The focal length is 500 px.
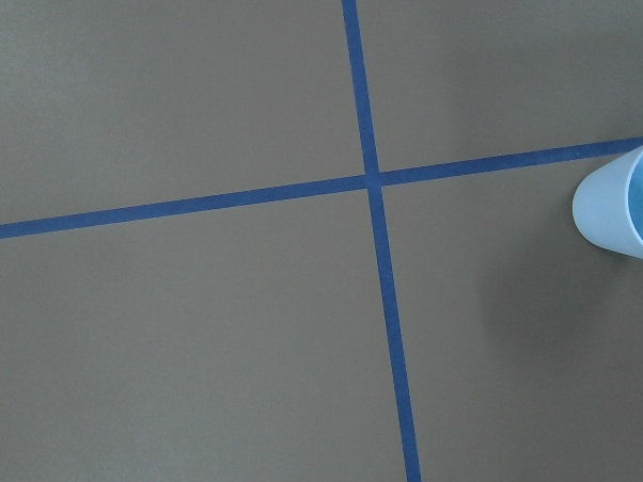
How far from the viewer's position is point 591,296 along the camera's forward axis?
35.0 cm

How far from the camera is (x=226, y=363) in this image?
1.170 feet

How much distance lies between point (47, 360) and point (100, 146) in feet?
0.53

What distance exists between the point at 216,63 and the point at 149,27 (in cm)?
5.6

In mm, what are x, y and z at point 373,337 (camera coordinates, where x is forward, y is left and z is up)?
(353, -37, -69)

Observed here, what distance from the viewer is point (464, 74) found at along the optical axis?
0.35m

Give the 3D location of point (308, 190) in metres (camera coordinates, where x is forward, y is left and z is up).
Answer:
(0.353, 0.010, 0.036)

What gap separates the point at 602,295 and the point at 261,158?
0.859ft

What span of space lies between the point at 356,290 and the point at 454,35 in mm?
194

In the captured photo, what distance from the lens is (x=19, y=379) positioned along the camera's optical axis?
0.36 m

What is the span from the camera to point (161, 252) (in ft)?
1.17

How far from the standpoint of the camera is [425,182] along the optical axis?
0.35m

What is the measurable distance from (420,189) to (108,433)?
0.29 meters

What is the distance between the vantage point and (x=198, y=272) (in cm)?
35.7

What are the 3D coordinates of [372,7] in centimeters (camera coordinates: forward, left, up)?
(35.2, -3.6, 16.6)

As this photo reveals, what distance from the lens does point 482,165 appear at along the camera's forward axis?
35.0 centimetres

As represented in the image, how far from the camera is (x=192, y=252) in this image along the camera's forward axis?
0.36m

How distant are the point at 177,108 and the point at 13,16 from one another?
0.14m
